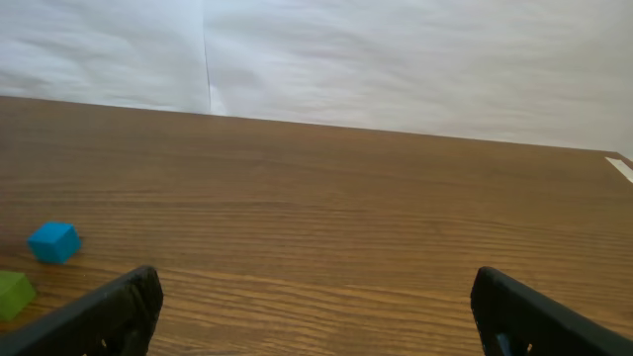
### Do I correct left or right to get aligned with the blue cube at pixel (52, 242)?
left

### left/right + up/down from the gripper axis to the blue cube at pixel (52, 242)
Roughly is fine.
244 millimetres left / 116 millimetres down

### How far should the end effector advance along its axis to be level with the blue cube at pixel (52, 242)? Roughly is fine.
155 millimetres

